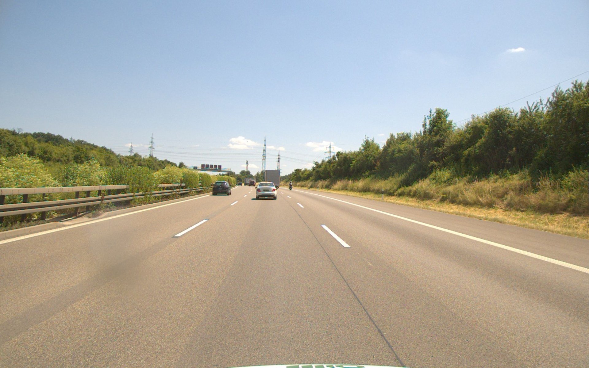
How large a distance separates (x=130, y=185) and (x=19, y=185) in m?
9.23

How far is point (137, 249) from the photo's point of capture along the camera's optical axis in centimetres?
1105

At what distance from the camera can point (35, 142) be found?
71.2 meters

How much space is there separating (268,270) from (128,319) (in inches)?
135

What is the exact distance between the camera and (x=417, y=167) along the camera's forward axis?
54.5 metres

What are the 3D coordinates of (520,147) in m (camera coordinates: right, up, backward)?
(14.91, 2.16, -33.38)

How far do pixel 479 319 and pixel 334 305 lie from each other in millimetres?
1707

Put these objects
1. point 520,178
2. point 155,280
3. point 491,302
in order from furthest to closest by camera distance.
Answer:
point 520,178 > point 155,280 > point 491,302

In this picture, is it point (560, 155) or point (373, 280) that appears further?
point (560, 155)

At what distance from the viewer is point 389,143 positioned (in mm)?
68930

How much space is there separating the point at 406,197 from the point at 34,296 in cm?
3884

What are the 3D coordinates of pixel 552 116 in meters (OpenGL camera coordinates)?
(16.11, 3.90, -31.46)

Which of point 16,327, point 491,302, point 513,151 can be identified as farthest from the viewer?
point 513,151

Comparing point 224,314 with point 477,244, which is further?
point 477,244

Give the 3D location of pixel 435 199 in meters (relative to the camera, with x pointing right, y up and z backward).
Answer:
(10.62, -1.40, -38.53)

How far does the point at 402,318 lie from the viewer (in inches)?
220

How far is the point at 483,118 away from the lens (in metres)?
40.9

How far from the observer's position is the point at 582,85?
2698 cm

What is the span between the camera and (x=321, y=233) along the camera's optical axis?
14.8m

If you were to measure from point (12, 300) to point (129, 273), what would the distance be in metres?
2.10

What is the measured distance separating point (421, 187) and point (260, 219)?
2590cm

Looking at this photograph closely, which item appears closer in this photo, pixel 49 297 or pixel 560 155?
pixel 49 297

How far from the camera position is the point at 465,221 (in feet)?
65.1
